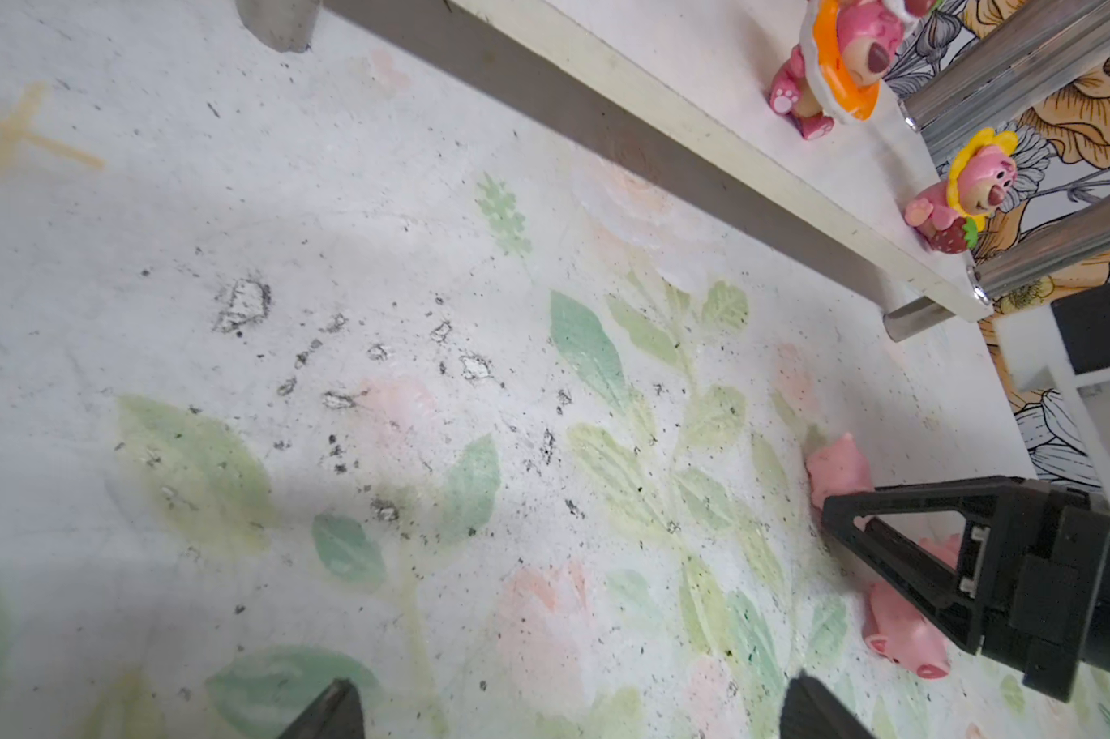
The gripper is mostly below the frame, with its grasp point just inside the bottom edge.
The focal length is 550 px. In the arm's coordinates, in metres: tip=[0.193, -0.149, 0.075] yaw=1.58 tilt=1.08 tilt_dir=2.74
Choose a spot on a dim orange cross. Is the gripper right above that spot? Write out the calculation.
Dim orange cross: pixel (7, 132)
Going straight down, the gripper lands at: (418, 715)
Error right in the picture ~ -0.119 m
Error up in the picture ~ 0.116 m
Picture right, in the arm's axes = (cos(yaw), sin(yaw)) = (cos(1.58), sin(1.58)) = (-0.009, 1.000)
Picture up, in the arm's axes = (-sin(yaw), cos(yaw)) = (-1.000, -0.009)
Move = error right * picture right + error up * picture up = -0.119 * (-0.009, 1.000) + 0.116 * (-1.000, -0.009) = (-0.115, -0.120) m
Goal = tip + move = (0.193, -0.149) + (-0.115, -0.120) = (0.078, -0.269) m
Length of the move = sqrt((-0.115)**2 + (-0.120)**2) = 0.166 m
Lined up (within 0.02 m)? 0.166 >= 0.02, so no
